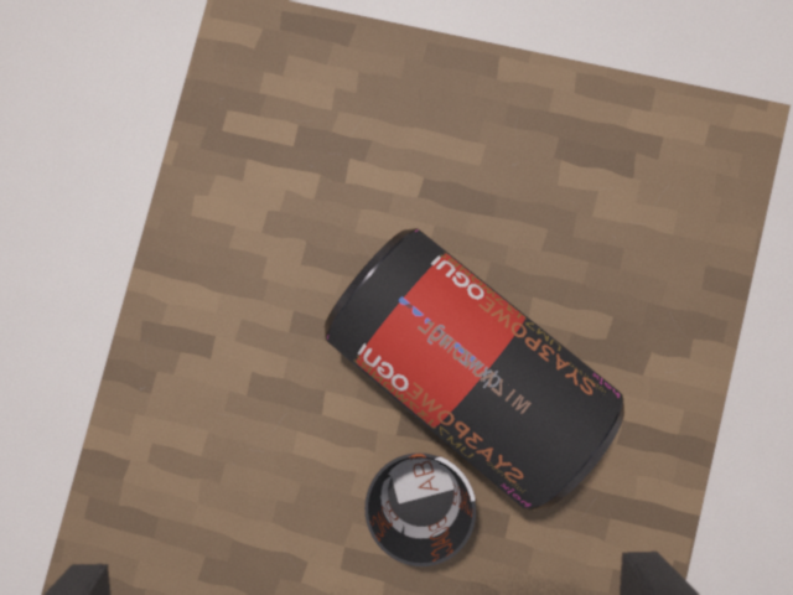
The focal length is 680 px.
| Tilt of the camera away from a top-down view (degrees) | 6 degrees |
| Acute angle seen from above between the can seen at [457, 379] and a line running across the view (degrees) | 40 degrees |
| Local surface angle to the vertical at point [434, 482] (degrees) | 90 degrees |
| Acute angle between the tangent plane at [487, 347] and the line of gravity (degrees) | 73 degrees |
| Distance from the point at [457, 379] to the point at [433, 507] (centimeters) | 8.6 centimetres |
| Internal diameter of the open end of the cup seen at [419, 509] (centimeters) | 4.5 centimetres |
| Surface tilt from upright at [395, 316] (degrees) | 81 degrees |
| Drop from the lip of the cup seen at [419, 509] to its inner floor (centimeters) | 3.5 centimetres |
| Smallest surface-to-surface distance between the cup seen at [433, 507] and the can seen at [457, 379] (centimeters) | 0.5 centimetres |
